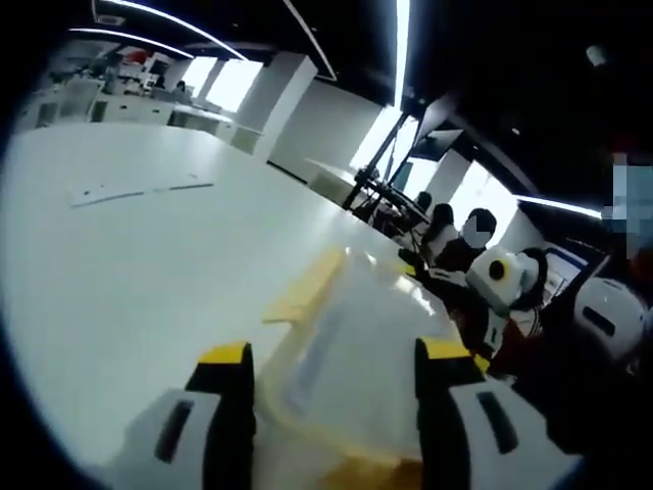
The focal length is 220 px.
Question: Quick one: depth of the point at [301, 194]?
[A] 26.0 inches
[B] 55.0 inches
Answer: [A] 26.0 inches

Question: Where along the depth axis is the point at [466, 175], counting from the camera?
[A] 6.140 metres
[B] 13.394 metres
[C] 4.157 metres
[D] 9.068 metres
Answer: [C] 4.157 metres

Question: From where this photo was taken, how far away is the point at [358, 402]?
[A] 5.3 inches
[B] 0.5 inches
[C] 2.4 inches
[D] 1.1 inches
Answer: [A] 5.3 inches

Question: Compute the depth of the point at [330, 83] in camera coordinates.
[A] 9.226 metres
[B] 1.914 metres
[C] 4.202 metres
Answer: [C] 4.202 metres

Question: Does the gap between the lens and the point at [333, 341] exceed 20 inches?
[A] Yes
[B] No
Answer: [B] No

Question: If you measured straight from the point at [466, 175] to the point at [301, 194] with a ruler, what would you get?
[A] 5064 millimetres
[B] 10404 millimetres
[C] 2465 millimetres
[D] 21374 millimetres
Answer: [A] 5064 millimetres

